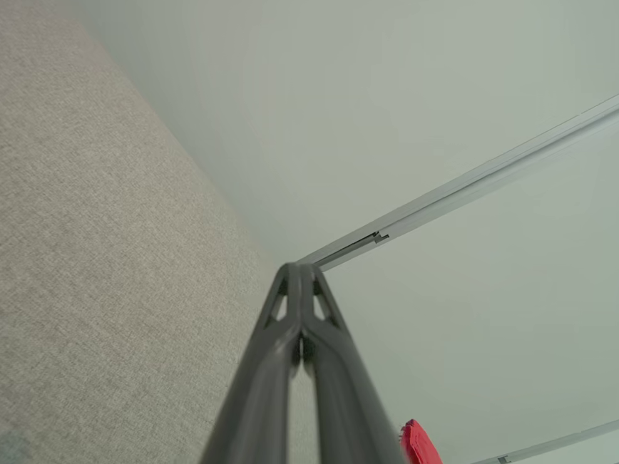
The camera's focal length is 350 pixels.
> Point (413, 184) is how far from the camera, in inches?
28.4in from the camera.
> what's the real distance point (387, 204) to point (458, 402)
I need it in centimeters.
Best guess: 69.3cm.
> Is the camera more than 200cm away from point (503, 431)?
no
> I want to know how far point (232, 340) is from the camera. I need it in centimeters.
The depth is 29.9cm.
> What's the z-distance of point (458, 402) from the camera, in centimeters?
It's 104.1cm away.
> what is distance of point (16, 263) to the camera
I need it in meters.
The camera is 0.172m from point (16, 263).
